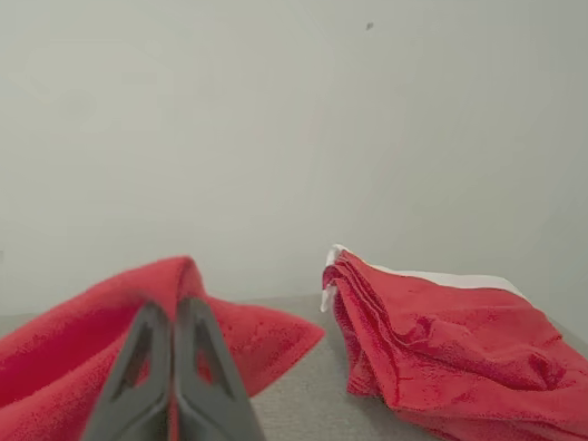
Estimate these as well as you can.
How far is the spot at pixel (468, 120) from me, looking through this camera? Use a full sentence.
Looking through the camera, the spot at pixel (468, 120) is about 599 mm away.
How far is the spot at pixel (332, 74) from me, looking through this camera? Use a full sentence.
Looking through the camera, the spot at pixel (332, 74) is about 562 mm away.
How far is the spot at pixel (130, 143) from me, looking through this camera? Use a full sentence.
Looking through the camera, the spot at pixel (130, 143) is about 540 mm away.
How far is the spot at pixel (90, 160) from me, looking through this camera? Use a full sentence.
Looking through the camera, the spot at pixel (90, 160) is about 536 mm away.
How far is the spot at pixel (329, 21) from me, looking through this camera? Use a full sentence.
Looking through the camera, the spot at pixel (329, 21) is about 549 mm away.
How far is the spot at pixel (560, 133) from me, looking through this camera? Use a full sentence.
Looking through the camera, the spot at pixel (560, 133) is about 620 mm away.
